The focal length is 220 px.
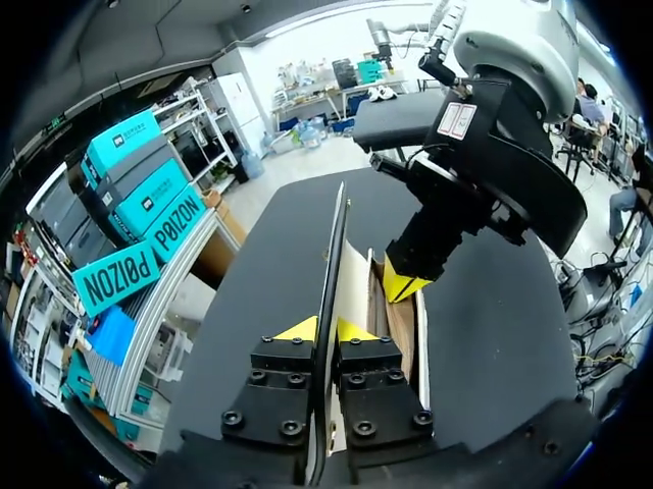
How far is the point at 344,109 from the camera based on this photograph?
3738mm

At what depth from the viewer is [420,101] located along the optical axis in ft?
3.993

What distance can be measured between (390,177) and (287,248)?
343 millimetres

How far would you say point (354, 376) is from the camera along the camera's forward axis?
6.7 cm

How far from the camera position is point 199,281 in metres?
1.092

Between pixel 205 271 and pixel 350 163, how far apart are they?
2.273 m

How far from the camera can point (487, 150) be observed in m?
0.075

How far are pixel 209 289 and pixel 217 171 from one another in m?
3.165

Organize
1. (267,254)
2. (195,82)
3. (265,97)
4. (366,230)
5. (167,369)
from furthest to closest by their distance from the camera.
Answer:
(265,97)
(195,82)
(167,369)
(267,254)
(366,230)

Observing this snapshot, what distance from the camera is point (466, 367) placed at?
203 millimetres

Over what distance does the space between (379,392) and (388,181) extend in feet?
1.865

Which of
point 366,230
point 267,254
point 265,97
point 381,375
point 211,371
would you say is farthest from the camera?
point 265,97

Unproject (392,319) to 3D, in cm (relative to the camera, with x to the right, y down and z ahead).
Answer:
(5.9, 6.8, 17.8)

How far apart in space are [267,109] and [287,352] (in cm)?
509.6

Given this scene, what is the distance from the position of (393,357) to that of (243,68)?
16.980 feet

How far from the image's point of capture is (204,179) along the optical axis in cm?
334.1

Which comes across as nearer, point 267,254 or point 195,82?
point 267,254

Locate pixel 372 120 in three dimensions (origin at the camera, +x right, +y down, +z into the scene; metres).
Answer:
(0.264, -0.689, 1.060)

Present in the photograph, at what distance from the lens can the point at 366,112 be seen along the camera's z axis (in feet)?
4.184

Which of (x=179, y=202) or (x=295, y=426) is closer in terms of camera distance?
(x=295, y=426)

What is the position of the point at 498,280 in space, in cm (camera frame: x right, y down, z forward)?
(27.9, 6.1, 26.4)

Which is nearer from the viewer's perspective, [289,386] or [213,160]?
[289,386]

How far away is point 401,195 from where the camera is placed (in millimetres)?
500
